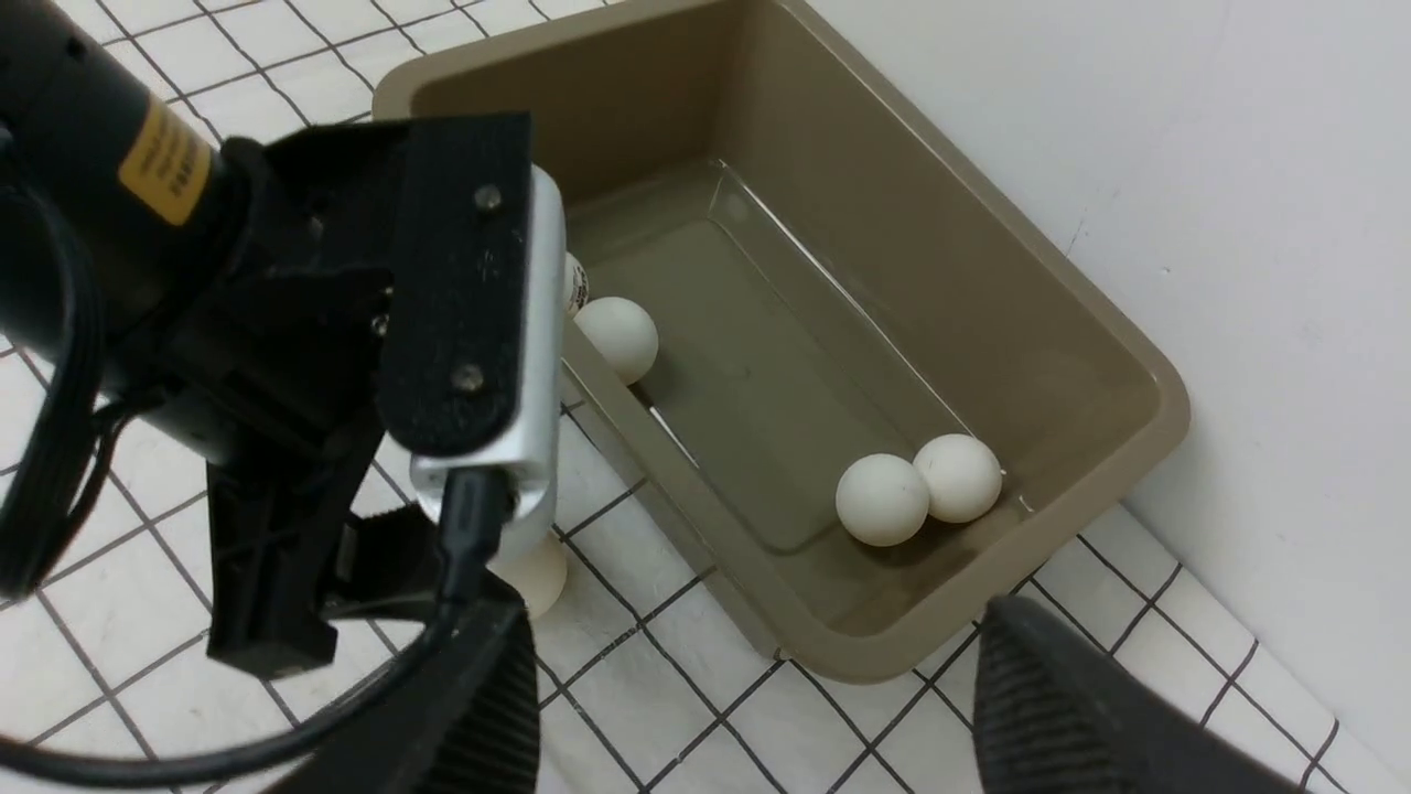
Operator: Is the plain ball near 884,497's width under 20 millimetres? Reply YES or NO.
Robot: NO
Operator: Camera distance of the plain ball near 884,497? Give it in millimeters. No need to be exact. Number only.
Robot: 418
